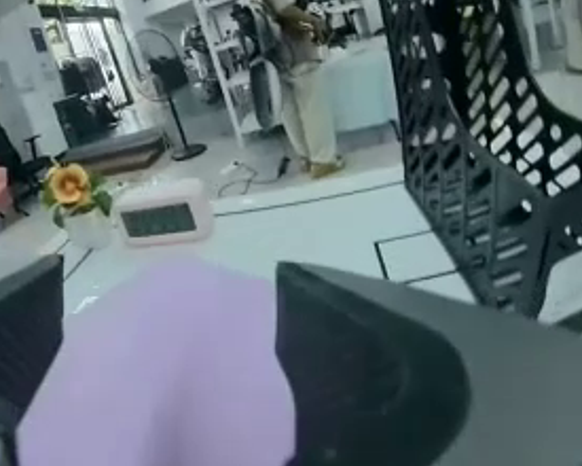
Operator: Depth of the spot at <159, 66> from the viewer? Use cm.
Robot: 295.7 centimeters
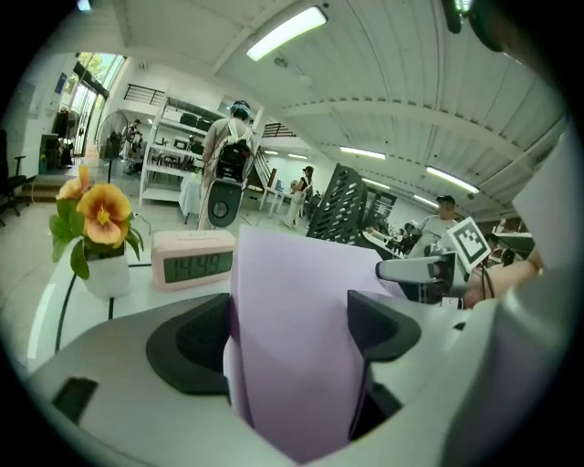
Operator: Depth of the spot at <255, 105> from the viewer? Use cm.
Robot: 259.8 centimeters
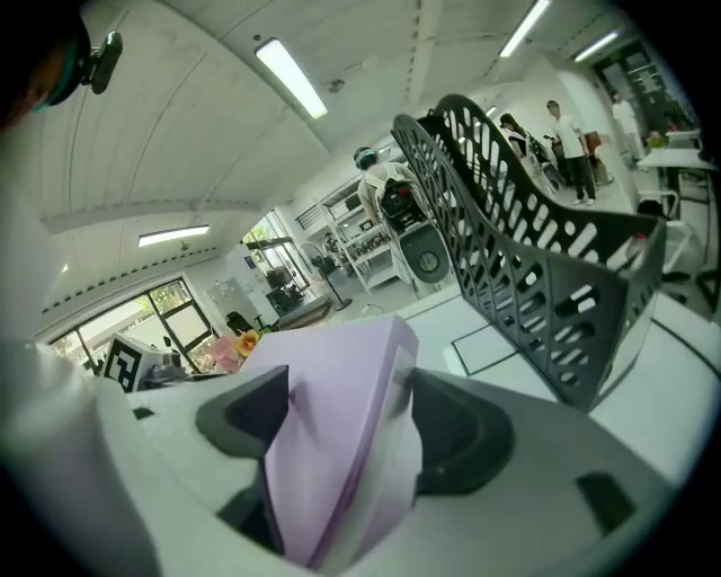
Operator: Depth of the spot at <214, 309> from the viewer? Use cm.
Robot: 324.6 centimeters
